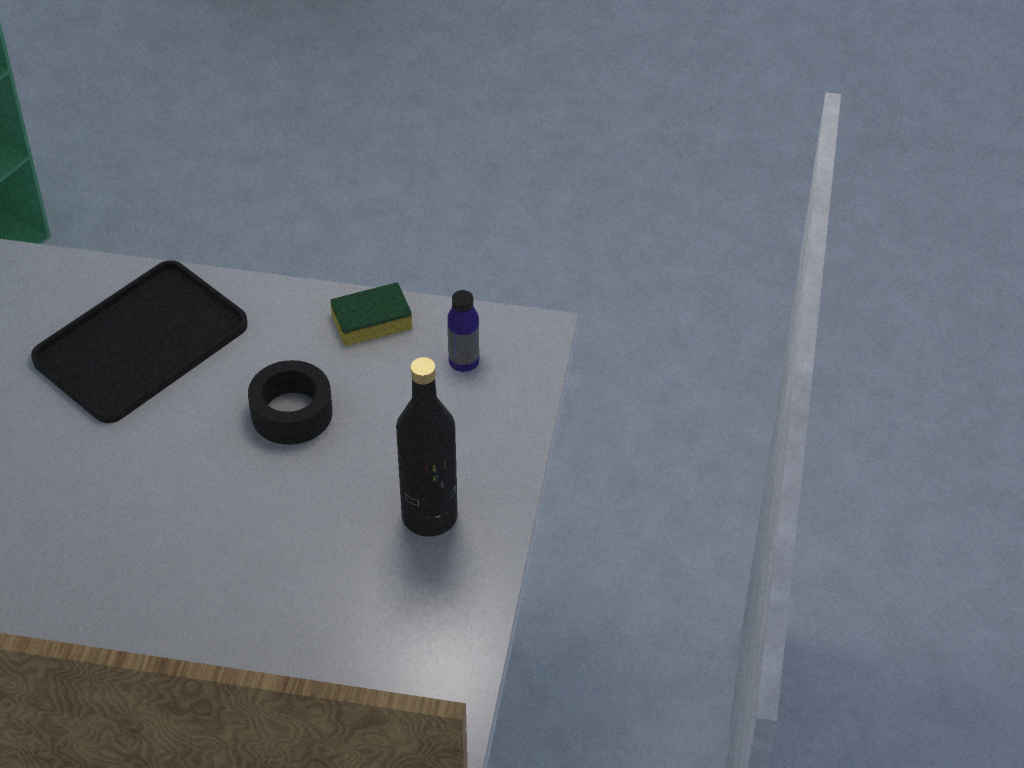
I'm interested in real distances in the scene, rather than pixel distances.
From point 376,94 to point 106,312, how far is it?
5.256ft

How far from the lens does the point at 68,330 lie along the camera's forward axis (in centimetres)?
294.6

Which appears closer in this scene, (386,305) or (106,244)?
(386,305)

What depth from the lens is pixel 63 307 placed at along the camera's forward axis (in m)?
2.99

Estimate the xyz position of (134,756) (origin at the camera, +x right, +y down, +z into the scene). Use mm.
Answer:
(-424, 418, 2271)

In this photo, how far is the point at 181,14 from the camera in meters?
4.64

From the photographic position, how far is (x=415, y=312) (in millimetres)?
2986

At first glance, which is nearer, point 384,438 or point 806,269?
point 806,269

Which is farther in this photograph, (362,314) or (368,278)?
(368,278)

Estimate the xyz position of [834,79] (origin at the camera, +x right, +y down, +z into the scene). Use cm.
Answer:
(71.7, -67.7, 449.9)

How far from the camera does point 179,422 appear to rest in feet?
9.33

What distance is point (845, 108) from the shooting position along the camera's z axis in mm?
4435

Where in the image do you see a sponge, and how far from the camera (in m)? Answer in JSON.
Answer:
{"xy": [371, 314], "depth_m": 2.935}

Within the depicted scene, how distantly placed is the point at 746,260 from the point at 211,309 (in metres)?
1.47

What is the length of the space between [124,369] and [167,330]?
3.66 inches

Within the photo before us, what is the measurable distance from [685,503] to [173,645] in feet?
4.43

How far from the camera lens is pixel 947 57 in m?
4.55

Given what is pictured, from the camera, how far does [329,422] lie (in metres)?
2.84
